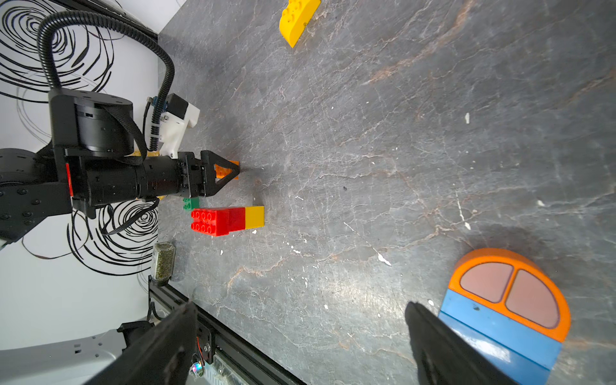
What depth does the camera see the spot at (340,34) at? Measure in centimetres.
roughly 27.1 centimetres
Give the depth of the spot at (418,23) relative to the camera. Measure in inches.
roughly 8.5 inches
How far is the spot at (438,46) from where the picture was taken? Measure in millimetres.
roughly 206 millimetres
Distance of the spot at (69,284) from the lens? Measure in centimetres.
roughly 57.7 centimetres
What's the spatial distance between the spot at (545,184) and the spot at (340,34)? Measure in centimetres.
roughly 25.1 centimetres
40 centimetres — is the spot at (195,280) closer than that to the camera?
nope
